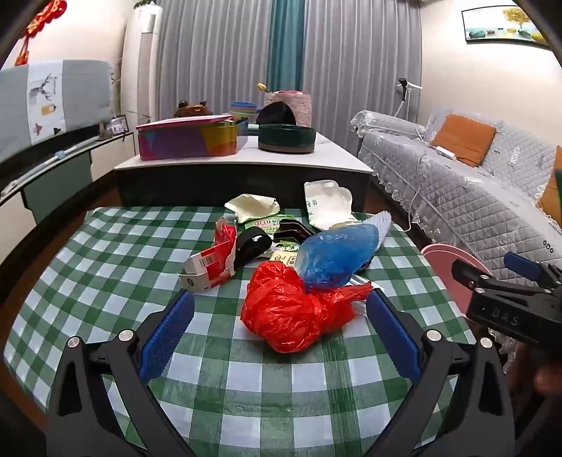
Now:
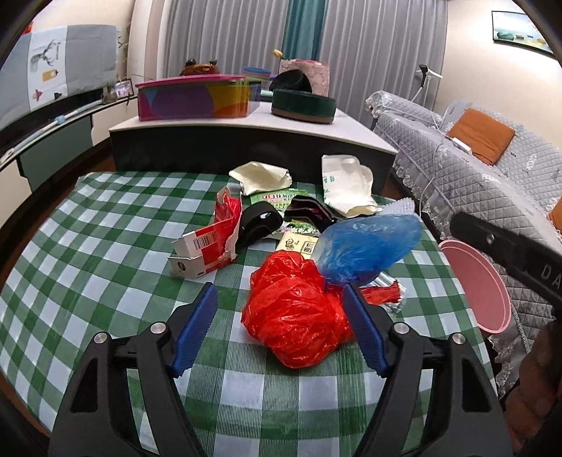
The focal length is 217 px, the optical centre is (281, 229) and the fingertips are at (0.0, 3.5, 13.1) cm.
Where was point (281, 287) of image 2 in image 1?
[268, 287]
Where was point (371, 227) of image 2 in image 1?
[334, 237]
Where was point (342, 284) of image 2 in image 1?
[320, 286]
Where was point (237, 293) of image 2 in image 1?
[237, 302]
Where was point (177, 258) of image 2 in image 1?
[187, 275]
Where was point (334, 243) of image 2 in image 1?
[310, 253]
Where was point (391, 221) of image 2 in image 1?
[350, 230]
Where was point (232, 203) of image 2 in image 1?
[228, 230]
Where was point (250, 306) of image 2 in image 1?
[245, 305]
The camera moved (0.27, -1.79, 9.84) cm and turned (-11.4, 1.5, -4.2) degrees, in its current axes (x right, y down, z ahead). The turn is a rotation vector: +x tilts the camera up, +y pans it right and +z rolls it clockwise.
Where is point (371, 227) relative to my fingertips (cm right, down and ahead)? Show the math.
In image 1: (334, 237)
Lens distortion: too large to triangulate
Depth ≈ 14.7 cm
Right of the camera ≈ 6.5 cm
Down from the camera ≈ -0.1 cm
Offset = (right, down, depth) - fingertips = (6.5, -0.1, 14.7) - (0.0, 3.5, 13.1) = (6.5, -3.6, 1.6) cm
Between the fingers? no
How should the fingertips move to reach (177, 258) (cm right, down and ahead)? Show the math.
In image 1: (187, 275)
Lens distortion: too large to triangulate
Depth ≈ 18.7 cm
Right of the camera ≈ -9.8 cm
Down from the camera ≈ 2.7 cm
Offset = (right, down, depth) - fingertips = (-9.8, 2.7, 18.7) - (0.0, 3.5, 13.1) = (-9.8, -0.8, 5.6) cm
Between the fingers? no
